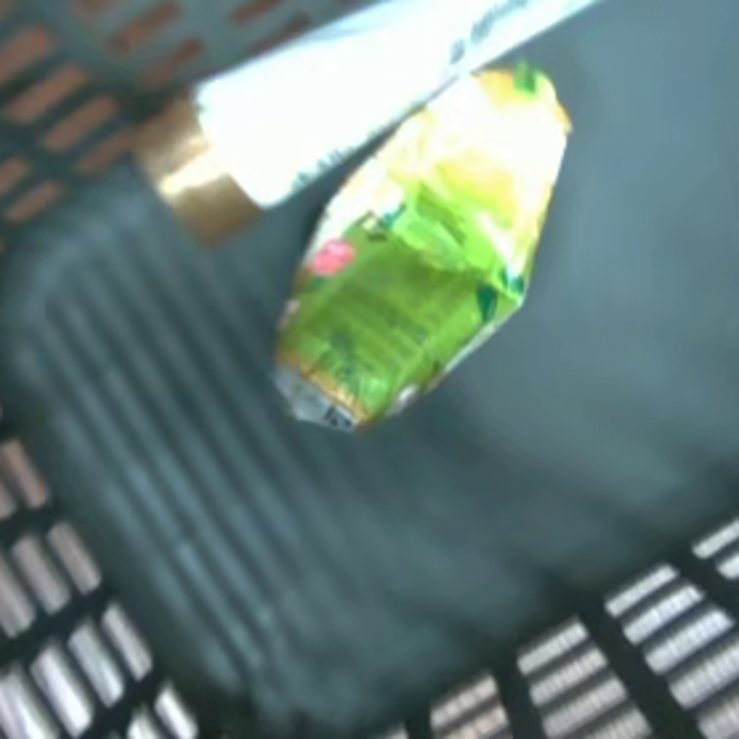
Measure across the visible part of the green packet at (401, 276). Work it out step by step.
Actual size ≈ 12.8 cm
Edge pixels: (285, 398), (563, 108)
Size in the image = √((563 − 285)² + (398 − 108)²) = 402 px
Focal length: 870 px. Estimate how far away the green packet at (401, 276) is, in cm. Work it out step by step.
Depth = focal length × actual size / size in the image = 870 × 12.8 / 402 = 27.7 cm
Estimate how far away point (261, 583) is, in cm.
32.7
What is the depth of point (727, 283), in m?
0.322
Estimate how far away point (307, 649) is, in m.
0.326
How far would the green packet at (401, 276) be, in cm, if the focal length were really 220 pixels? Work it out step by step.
Depth = focal length × actual size / size in the image = 220 × 12.8 / 402 = 7.0 cm
